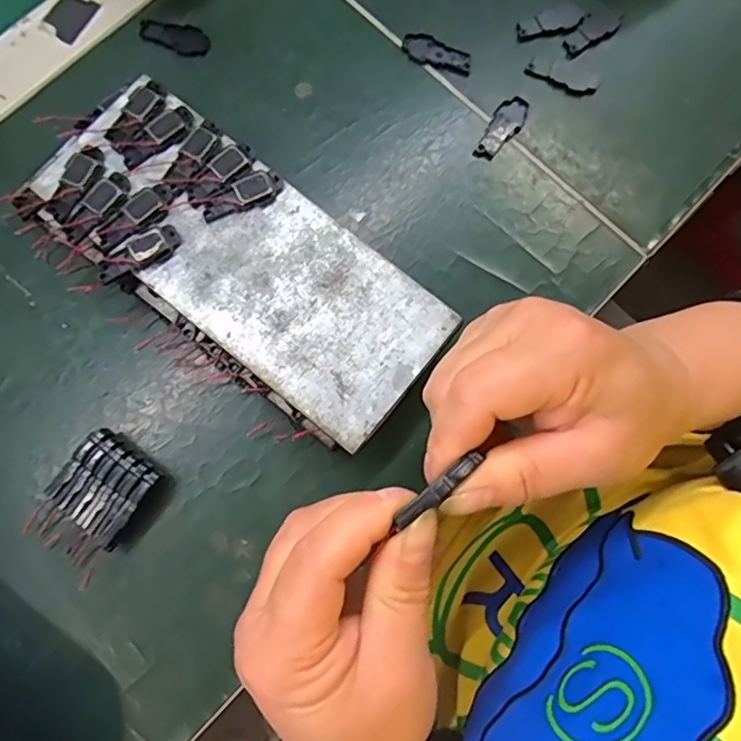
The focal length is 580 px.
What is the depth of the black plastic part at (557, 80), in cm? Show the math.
Opposite edges: (525, 67), (598, 88)
Physical span ≈ 4.2 cm
Apparent span = √((598 - 525)² + (88 - 67)²) = 76 px
Depth = focal length · physical span / apparent span = 580 · 4.2 / 76 = 32.1 cm
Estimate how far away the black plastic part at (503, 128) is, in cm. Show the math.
Opposite edges: (520, 97), (486, 159)
Physical span ≈ 3.8 cm
Apparent span = √((520 - 486)² + (159 - 97)²) = 71 px
Depth = focal length · physical span / apparent span = 580 · 3.8 / 71 = 31.0 cm
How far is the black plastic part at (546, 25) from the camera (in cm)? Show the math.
Opposite edges: (516, 36), (585, 13)
Physical span ≈ 4.0 cm
Apparent span = √((585 - 516)² + (36 - 13)²) = 73 px
Depth = focal length · physical span / apparent span = 580 · 4.0 / 73 = 31.8 cm
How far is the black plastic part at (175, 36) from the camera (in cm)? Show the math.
Opposite edges: (139, 34), (211, 44)
Physical span ≈ 4.0 cm
Apparent span = √((211 - 139)² + (44 - 34)²) = 73 px
Depth = focal length · physical span / apparent span = 580 · 4.0 / 73 = 31.8 cm
